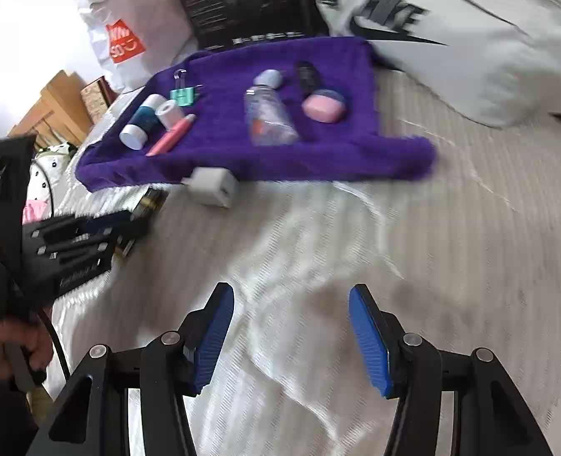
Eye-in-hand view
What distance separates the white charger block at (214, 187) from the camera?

Looks like 0.193 meters.

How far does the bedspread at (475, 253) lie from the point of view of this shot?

0.142 meters, roughly.

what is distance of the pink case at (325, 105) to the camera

Roughly 0.211 meters.

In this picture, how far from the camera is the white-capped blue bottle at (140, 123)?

It's 0.271 meters away.

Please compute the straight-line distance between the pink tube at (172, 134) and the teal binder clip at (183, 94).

My estimate is 0.083 meters.

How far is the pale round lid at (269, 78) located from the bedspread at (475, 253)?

~0.266 meters

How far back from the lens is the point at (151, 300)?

Around 0.188 meters.

